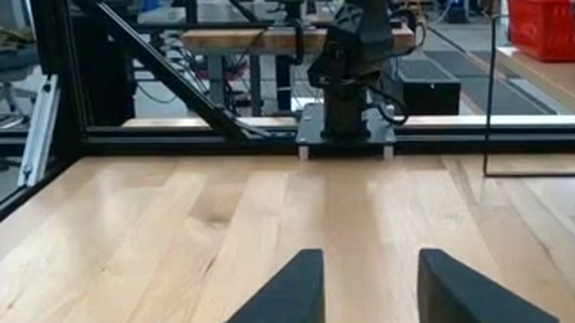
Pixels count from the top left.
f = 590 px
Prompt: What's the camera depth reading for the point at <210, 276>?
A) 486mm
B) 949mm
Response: A

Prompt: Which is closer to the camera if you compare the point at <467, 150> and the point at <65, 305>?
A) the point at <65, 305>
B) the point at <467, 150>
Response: A

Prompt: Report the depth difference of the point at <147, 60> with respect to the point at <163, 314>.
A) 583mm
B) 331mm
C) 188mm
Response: B

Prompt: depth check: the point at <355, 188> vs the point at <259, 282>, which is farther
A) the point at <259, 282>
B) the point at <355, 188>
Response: B

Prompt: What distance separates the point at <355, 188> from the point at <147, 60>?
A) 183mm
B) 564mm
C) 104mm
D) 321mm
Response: D

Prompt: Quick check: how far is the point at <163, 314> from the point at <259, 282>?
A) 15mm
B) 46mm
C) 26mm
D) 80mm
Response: D

